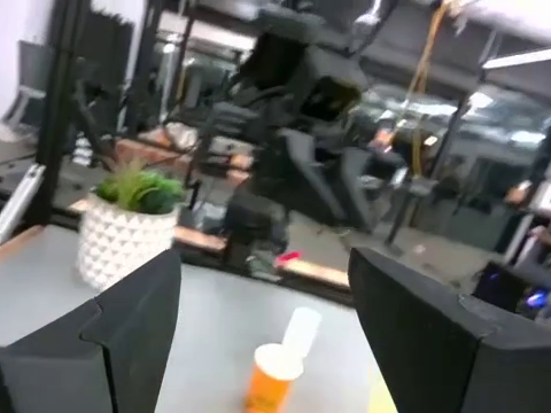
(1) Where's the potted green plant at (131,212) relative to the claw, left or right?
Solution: left
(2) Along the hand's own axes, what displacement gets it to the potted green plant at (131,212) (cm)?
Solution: left: 14.8 cm; down: 12.5 cm; forward: 35.3 cm
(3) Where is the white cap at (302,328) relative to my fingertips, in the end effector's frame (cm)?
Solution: right: 7.5 cm; down: 27.0 cm; forward: 30.6 cm
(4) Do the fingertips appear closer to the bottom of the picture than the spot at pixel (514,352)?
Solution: nope
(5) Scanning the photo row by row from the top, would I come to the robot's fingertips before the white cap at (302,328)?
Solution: yep
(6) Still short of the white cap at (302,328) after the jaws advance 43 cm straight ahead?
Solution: nope
